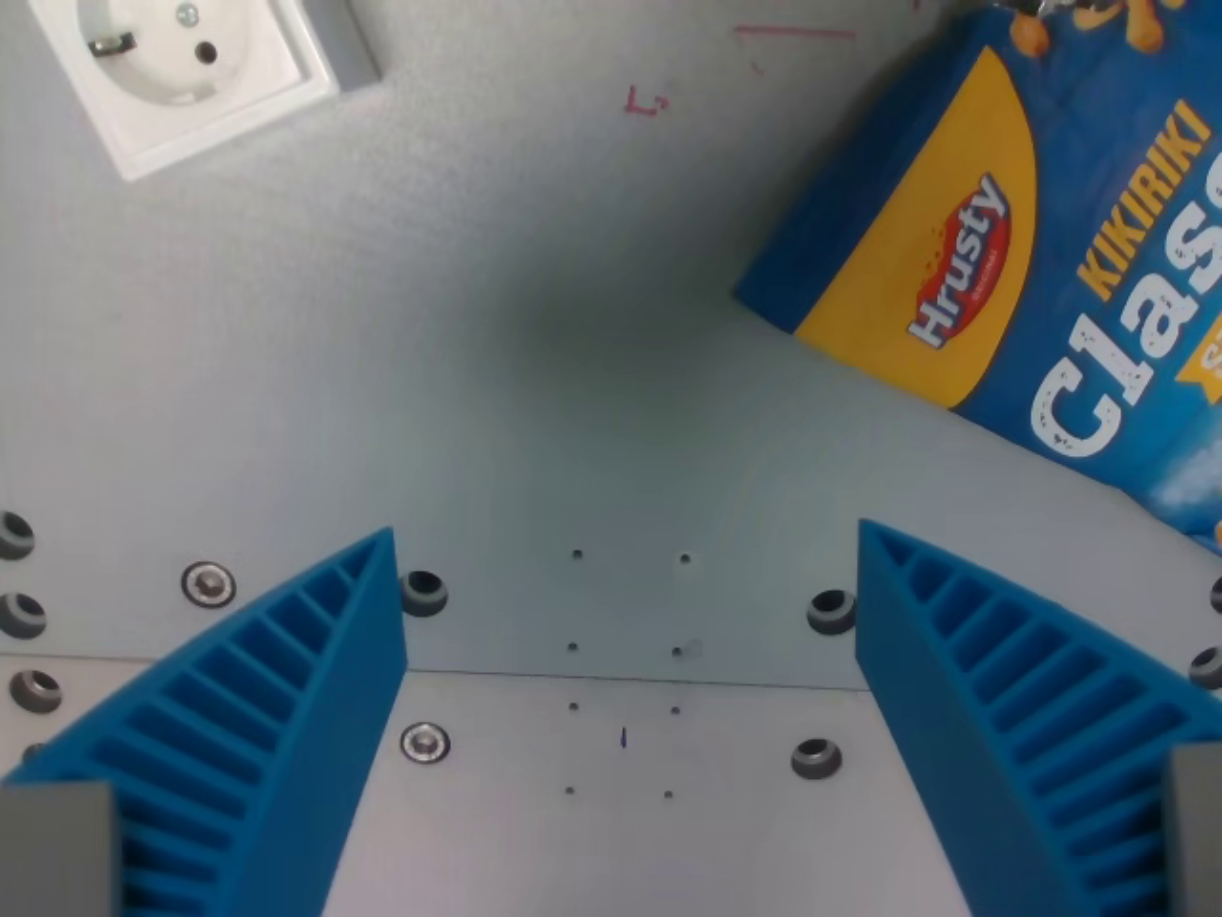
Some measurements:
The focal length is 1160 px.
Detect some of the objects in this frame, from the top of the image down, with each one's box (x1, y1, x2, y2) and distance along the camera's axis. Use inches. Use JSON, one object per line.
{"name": "white power socket", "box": [29, 0, 378, 180], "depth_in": 11.6}
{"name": "blue snack bag", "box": [737, 0, 1222, 552], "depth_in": 12.3}

